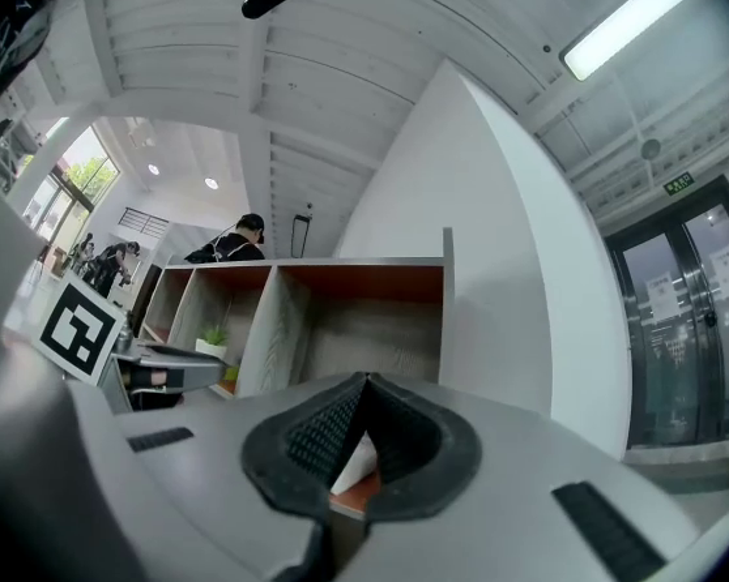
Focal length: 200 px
Prompt: What is the distance between the camera and the spot at (405, 415)?
A) 15 cm
B) 4 cm
C) 8 cm
D) 2 cm
Response: C) 8 cm

Prompt: Tell me how far it is between the spot at (273, 142) and the spot at (425, 170).
A) 754 cm
B) 369 cm
C) 180 cm
Response: C) 180 cm

Prompt: i need the depth for the spot at (378, 252)
A) 187 cm
B) 131 cm
C) 91 cm
D) 268 cm
Response: C) 91 cm

